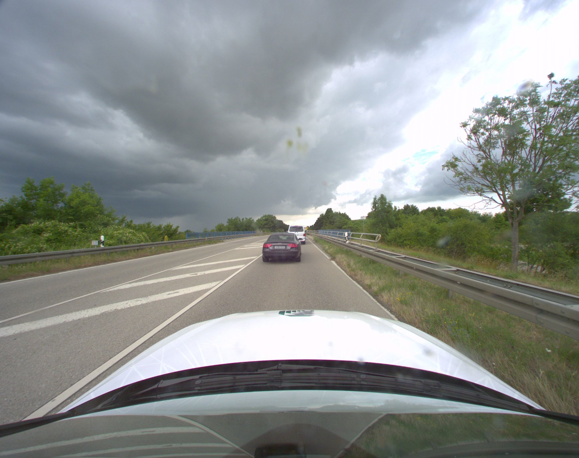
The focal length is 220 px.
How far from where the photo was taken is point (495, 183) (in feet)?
22.9

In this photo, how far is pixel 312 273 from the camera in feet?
24.5

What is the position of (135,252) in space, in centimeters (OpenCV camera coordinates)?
(-972, 149, 1329)

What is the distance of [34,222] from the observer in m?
13.0

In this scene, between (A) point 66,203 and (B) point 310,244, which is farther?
(B) point 310,244

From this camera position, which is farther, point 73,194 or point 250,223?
point 250,223

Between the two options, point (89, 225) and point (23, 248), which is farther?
point (89, 225)

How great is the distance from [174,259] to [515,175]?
47.9ft

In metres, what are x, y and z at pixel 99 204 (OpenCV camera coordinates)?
(-15.28, -1.81, 17.07)

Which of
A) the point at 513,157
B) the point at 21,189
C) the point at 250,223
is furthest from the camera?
the point at 250,223

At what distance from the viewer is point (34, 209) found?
556 inches

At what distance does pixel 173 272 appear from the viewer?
7.86m

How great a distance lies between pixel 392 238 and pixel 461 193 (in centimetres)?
837

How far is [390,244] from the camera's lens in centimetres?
1755

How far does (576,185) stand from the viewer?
6218 mm

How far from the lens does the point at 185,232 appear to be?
21.6 m

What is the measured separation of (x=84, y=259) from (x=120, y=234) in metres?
5.00

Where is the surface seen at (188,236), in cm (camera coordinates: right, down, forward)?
(-1075, 85, 2225)

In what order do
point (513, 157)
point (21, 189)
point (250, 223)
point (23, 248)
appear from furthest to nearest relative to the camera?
point (250, 223) > point (21, 189) > point (23, 248) > point (513, 157)

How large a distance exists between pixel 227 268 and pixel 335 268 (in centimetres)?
436

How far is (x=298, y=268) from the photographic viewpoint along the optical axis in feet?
28.2

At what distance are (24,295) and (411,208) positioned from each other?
8263cm

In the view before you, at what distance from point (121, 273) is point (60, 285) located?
1864 mm
